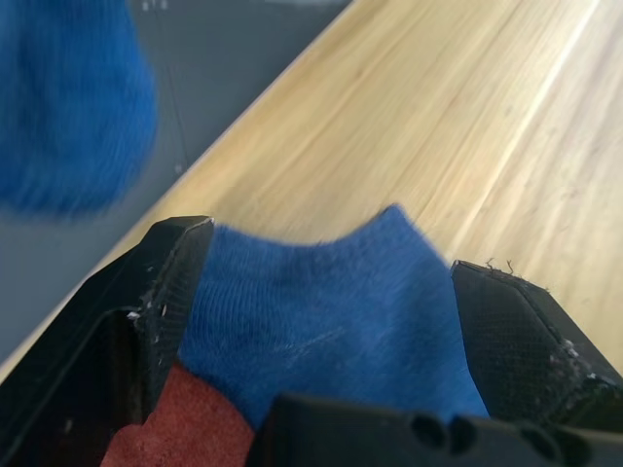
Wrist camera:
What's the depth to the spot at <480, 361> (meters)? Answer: About 0.09 m.
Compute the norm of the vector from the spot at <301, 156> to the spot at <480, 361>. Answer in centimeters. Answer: About 10 cm.
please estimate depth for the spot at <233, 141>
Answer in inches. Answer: About 6 in.
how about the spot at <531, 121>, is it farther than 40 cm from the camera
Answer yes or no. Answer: No.
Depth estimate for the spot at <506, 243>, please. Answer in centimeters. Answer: About 15 cm.
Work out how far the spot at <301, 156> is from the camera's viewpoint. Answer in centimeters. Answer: About 16 cm.
